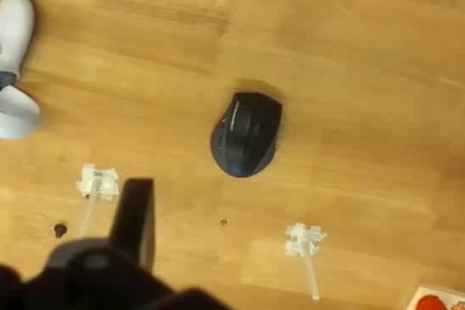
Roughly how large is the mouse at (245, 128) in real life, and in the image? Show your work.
True span ≈ 9.5 cm
Opposite edges: (236, 177), (252, 92)
Span in the image = √((252 − 236)² + (177 − 92)²) = 86 px
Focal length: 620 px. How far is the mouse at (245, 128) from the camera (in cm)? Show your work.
Distance = focal length × true span ÷ span in the image = 620 × 9.5 ÷ 86 = 68.5 cm
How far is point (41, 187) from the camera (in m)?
0.715
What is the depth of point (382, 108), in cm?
66.3
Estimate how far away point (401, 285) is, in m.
0.775
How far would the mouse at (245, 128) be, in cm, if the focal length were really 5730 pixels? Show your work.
Distance = focal length × true span ÷ span in the image = 5730 × 9.5 ÷ 86 = 633.0 cm
